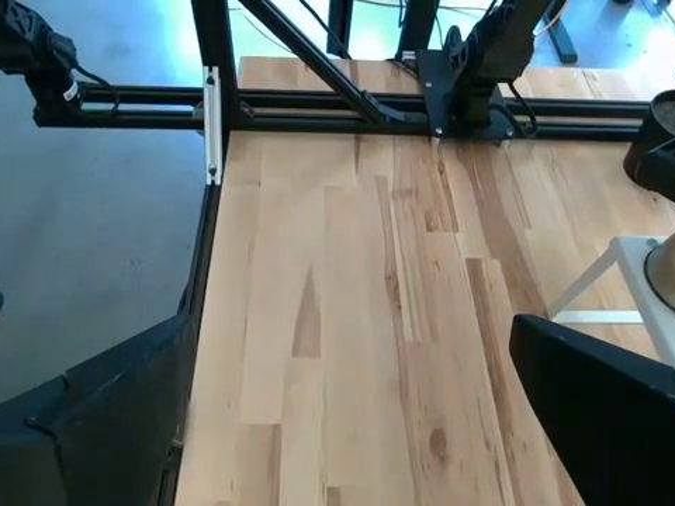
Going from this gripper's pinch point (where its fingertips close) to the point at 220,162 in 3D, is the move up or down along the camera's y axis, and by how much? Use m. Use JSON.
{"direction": "up", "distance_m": 0.145}

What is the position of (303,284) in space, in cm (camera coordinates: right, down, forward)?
(-4.2, 3.8, 54.9)

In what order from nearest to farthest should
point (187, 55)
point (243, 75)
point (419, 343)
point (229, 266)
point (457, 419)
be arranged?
point (457, 419), point (419, 343), point (229, 266), point (243, 75), point (187, 55)

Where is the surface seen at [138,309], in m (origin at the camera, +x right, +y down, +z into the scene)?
(-0.638, 0.183, 1.432)

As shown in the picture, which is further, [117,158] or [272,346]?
[117,158]

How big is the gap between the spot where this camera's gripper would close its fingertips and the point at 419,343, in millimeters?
424

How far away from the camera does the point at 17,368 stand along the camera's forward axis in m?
1.30

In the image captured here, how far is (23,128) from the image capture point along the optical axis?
73.24 inches

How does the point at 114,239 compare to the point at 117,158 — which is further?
the point at 117,158

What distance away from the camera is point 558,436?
92 millimetres

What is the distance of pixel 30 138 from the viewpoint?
72.05 inches

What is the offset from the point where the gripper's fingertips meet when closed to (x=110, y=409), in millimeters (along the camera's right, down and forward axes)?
(-41, 5, -41)

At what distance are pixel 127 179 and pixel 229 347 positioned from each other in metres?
1.47

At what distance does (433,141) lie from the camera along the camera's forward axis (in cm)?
70.4

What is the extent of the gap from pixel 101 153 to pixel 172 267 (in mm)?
661

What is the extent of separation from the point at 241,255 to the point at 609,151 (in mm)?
587

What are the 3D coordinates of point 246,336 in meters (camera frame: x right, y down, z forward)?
(-0.102, 0.094, 0.506)

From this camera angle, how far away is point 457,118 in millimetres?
700

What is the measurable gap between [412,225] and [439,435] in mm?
265

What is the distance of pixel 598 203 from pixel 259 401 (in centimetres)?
53.6

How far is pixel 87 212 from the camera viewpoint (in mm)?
1630

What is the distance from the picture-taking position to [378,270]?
1.858 feet

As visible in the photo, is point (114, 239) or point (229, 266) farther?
point (114, 239)

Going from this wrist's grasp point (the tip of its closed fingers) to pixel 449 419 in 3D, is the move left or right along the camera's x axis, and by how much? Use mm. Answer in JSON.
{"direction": "right", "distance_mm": 108}

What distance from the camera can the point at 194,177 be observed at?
175.9 centimetres

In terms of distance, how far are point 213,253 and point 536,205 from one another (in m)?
0.45

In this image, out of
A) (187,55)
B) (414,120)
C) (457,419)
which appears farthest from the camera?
(187,55)
